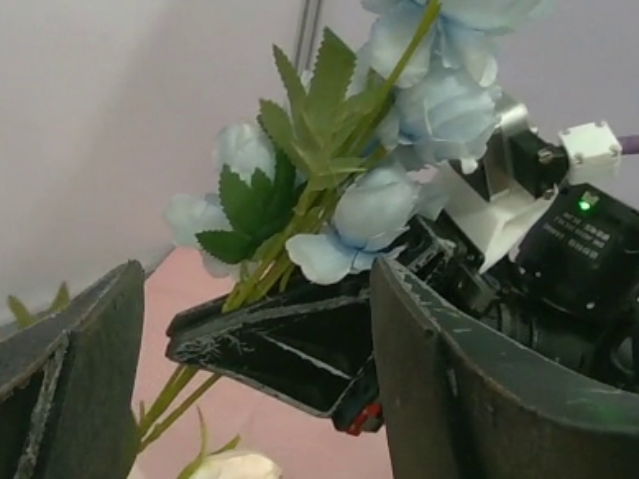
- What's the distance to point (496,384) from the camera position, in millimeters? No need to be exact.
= 83
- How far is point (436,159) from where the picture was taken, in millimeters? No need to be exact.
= 237
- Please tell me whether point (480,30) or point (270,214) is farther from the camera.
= point (270,214)
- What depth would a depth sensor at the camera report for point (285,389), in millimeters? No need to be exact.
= 290
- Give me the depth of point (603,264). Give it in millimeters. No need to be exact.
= 308
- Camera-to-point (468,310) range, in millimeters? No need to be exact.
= 263
